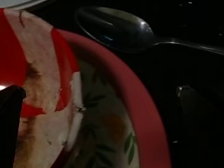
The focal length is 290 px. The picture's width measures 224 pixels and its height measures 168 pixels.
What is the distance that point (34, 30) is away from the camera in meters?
0.16

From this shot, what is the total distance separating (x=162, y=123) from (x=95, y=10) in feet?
0.40

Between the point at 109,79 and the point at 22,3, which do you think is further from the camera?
the point at 22,3

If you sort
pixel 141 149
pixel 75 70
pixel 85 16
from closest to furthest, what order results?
pixel 75 70
pixel 141 149
pixel 85 16

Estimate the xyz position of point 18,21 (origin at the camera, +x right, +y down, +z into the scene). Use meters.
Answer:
(-0.054, -0.036, 0.158)

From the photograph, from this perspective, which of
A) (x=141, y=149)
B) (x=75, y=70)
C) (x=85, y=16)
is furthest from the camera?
(x=85, y=16)

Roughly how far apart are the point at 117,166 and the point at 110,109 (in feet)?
0.11

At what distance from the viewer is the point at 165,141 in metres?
0.17

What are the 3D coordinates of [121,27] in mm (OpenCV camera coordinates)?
(7, -47, 233)

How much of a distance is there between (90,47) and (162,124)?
73 millimetres

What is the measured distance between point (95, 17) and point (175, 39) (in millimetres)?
68

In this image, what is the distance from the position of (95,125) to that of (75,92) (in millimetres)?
65

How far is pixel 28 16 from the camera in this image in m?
0.15

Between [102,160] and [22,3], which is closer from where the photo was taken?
[102,160]

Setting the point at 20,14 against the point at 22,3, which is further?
the point at 22,3

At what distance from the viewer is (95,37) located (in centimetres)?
23.1

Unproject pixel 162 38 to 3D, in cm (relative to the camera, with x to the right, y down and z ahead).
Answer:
(4.0, -3.6, 22.8)

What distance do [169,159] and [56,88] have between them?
74 millimetres

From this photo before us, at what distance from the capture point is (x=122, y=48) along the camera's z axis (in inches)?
8.81

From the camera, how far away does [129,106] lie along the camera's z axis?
0.18 meters

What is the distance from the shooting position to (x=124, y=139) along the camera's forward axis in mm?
175

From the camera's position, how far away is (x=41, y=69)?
0.18 metres

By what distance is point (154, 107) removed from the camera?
17.5 cm
